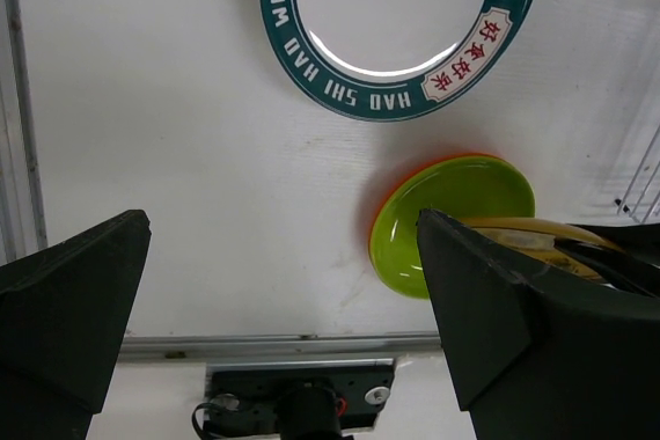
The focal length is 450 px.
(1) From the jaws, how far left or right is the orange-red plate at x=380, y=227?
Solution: To line the gripper up with the orange-red plate at x=380, y=227, it needs to move 7.6 cm right.
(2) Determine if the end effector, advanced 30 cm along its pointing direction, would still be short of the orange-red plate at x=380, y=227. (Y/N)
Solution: N
